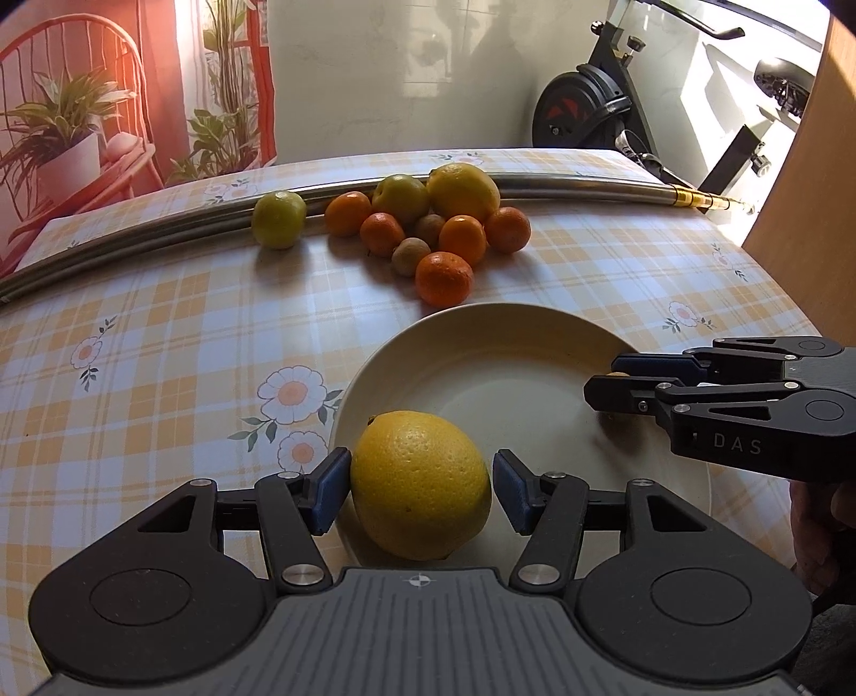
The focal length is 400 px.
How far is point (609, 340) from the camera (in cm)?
22.5
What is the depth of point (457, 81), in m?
1.189
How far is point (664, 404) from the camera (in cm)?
15.1
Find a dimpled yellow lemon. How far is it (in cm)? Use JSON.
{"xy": [420, 484], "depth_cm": 12.1}
